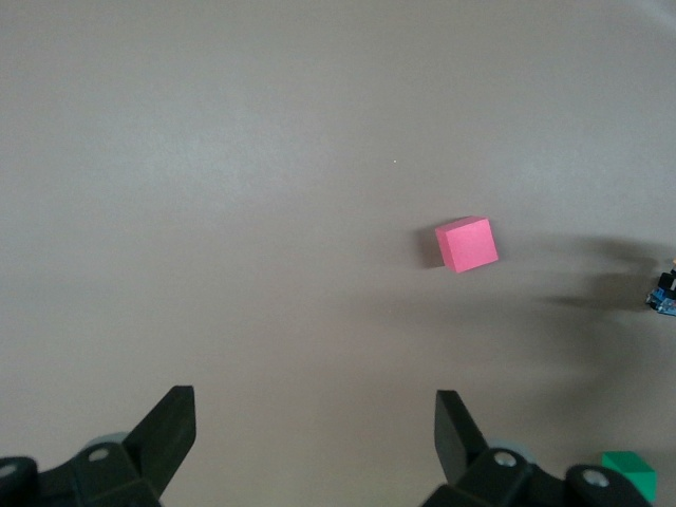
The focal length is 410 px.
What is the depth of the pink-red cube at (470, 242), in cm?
53.4
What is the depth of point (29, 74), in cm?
56.8
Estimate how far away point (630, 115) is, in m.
0.580
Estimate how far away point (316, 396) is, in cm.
64.1
